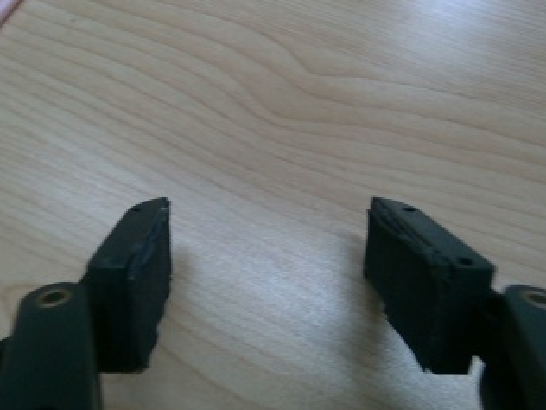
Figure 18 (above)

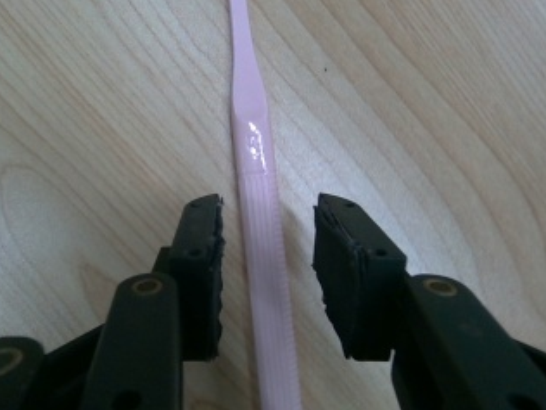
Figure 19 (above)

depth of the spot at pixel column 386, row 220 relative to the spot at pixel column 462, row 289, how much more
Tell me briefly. The gap is 6.2 centimeters.
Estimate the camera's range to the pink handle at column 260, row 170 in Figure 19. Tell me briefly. I'd say 12.9 centimeters.
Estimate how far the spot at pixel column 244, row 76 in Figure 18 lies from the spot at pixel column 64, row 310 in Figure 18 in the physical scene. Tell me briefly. Approximately 11.3 centimeters.
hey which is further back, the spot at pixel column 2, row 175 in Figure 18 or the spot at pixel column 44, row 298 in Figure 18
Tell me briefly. That's the spot at pixel column 2, row 175 in Figure 18.
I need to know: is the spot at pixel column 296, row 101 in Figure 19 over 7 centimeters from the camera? yes
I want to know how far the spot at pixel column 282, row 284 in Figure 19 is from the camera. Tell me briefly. It's about 12.8 centimeters away.
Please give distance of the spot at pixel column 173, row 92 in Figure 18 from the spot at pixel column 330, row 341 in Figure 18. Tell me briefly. ~10.3 centimeters
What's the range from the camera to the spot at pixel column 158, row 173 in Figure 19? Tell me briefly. Depth: 12.5 centimeters.
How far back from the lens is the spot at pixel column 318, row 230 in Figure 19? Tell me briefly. Its depth is about 9.7 centimeters.
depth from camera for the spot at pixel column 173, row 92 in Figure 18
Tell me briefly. Roughly 14.1 centimeters from the viewpoint.
